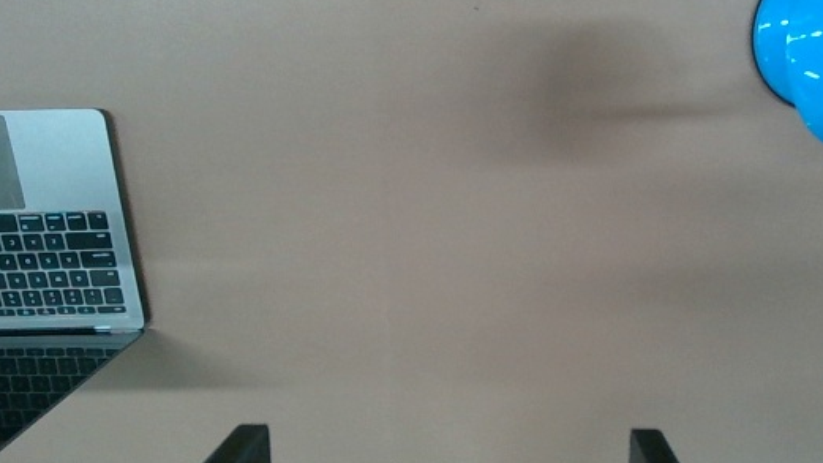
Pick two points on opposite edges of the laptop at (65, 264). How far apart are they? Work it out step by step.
Actual span ≈ 24.2 cm
Edges: (65, 109), (65, 395)
Span in pixels = 395 − 109 = 286 px
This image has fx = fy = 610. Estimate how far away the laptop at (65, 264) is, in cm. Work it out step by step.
Depth = focal length × actual span ÷ span in pixels = 610 × 24.2 ÷ 286 = 51.6 cm
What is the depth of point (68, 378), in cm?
50.0
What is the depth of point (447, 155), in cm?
55.1
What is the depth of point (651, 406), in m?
0.627
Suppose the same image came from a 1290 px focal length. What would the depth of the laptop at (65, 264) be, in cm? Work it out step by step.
Depth = focal length × actual span ÷ span in pixels = 1290 × 24.2 ÷ 286 = 109.2 cm
